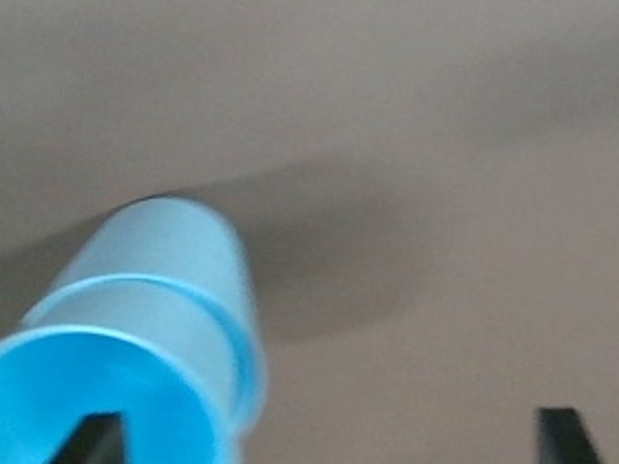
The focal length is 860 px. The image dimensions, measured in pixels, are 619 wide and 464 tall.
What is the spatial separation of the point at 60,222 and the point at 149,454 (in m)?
0.122

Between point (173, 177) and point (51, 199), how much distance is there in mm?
48

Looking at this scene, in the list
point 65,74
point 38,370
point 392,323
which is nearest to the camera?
point 38,370

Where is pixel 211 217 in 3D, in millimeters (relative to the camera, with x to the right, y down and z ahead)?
(-37, -6, 335)

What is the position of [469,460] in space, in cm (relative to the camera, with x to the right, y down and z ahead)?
(7.5, 10.5, 40.7)

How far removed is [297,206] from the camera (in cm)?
34.6

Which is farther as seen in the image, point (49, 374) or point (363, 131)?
point (363, 131)

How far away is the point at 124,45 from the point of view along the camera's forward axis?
31.6cm

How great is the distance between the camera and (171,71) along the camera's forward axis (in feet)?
1.053

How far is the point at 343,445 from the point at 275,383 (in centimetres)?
4.6

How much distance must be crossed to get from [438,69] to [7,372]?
7.11 inches

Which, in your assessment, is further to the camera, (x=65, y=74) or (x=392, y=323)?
(x=392, y=323)

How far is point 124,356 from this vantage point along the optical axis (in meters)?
0.273

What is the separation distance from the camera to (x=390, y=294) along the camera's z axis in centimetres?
36.5

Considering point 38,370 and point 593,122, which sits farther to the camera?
point 593,122

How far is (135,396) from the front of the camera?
0.274m

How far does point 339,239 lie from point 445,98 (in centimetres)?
7.3

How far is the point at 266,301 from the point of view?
36.4 cm

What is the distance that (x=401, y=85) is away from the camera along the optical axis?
0.324 meters

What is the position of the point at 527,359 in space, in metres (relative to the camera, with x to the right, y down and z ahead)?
(0.097, 0.056, 0.382)

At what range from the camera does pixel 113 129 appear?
1.085ft

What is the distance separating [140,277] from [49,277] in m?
0.116

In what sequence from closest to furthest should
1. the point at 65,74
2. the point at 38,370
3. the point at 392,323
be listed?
the point at 38,370 → the point at 65,74 → the point at 392,323
